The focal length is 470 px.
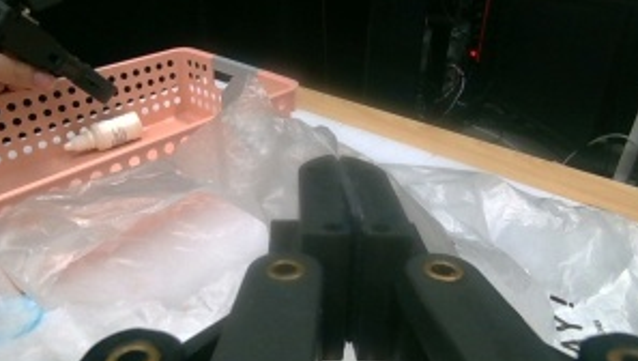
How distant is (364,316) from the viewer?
83 mm

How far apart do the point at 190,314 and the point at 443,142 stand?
1.183 ft

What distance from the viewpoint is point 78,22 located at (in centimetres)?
119.4

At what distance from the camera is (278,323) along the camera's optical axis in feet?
0.20

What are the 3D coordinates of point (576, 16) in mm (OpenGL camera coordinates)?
(888, 567, -1641)

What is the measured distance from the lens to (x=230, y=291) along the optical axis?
323mm

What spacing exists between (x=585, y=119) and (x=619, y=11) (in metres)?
0.37

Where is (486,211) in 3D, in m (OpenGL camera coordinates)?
(0.126, -0.024, -0.358)

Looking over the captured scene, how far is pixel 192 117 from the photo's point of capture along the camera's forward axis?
1.898 feet

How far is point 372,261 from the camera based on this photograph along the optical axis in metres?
0.08

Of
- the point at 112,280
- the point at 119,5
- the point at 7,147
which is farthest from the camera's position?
the point at 119,5

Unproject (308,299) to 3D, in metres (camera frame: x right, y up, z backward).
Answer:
(-0.002, -0.017, -0.066)

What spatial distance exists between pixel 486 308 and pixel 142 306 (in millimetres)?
293

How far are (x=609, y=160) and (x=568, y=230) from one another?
1554mm

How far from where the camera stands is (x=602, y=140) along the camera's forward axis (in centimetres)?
163.6

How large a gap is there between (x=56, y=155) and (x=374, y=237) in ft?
1.65

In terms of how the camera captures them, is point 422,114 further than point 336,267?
Yes

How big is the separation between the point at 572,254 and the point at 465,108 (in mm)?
1835

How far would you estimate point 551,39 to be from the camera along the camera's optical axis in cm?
174.7

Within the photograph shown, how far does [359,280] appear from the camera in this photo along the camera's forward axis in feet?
0.27

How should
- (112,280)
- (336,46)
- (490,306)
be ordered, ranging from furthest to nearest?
(336,46), (112,280), (490,306)

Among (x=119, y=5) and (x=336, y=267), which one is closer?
(x=336, y=267)

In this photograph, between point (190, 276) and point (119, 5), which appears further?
point (119, 5)
